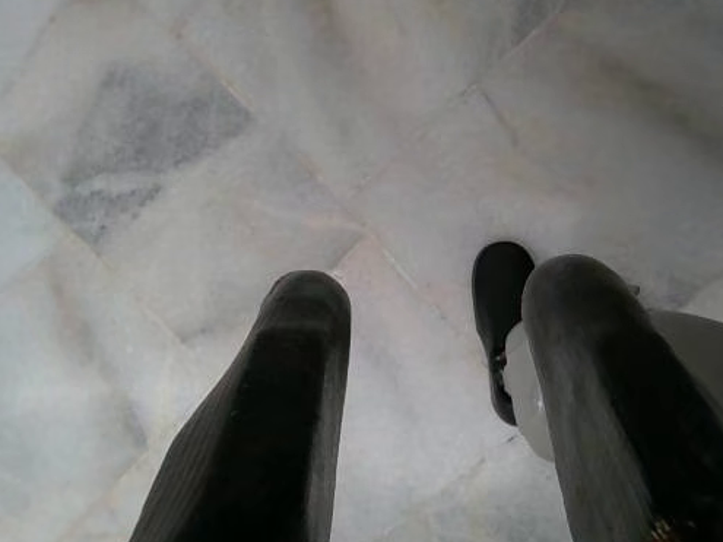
Q1. Which has the lower depth value, point (617, 313) or point (373, 149)? Use a full sentence.
A1. Between point (617, 313) and point (373, 149), the one that comes first in depth is point (617, 313).

Q2. Measure point (304, 56) to point (555, 231), straight line. Use mm. Tell me briefly.
A2. Straight-line distance, point (304, 56) to point (555, 231): 328 mm.

Q3. Looking at this photo, what's the depth of point (304, 56)? Use mm. Use a full sentence.
A3. By my estimate, point (304, 56) is 645 mm from the camera.

Q4. how far apart point (449, 333) and point (528, 228)
Use mm. Use a full sentence.
A4. In the real scene, point (449, 333) and point (528, 228) are separated by 141 mm, point to point.

Q5. what depth is point (449, 333) at
Use mm. Use a full sentence.
A5. From where the picture was taken, point (449, 333) is about 641 mm away.

Q6. At what distance from the camera does point (528, 228) appear? Use mm. Use a full sentence.
A6. Point (528, 228) is at a depth of 618 mm.

